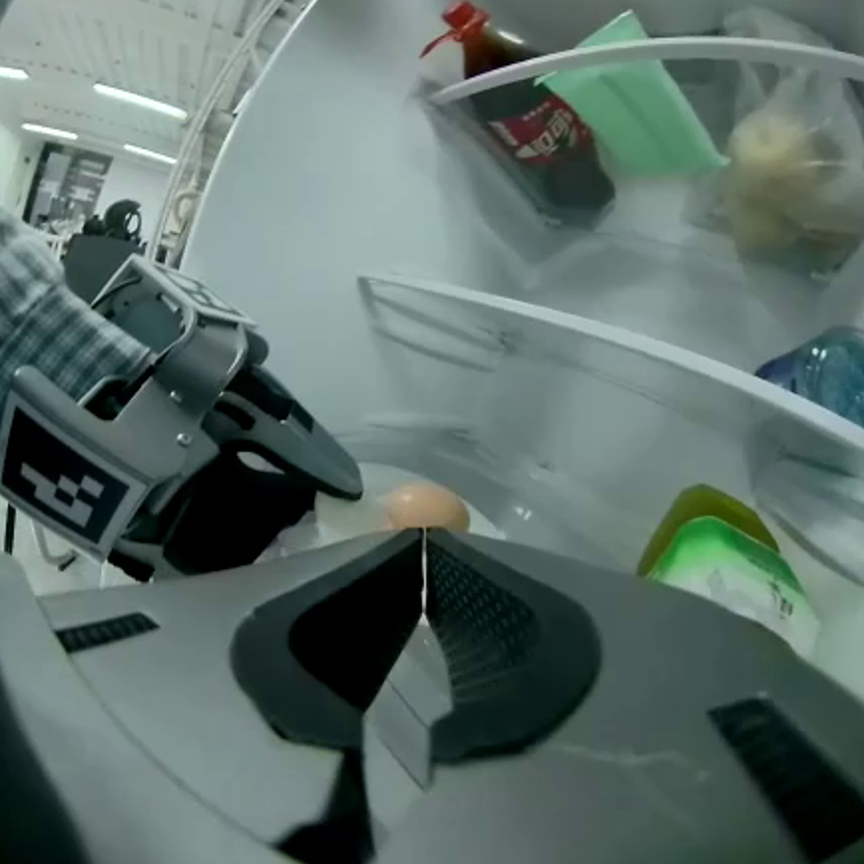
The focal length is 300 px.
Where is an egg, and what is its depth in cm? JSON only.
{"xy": [425, 508], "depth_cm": 18.9}
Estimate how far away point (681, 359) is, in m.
0.10
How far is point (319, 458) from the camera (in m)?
0.17
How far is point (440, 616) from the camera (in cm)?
9.5
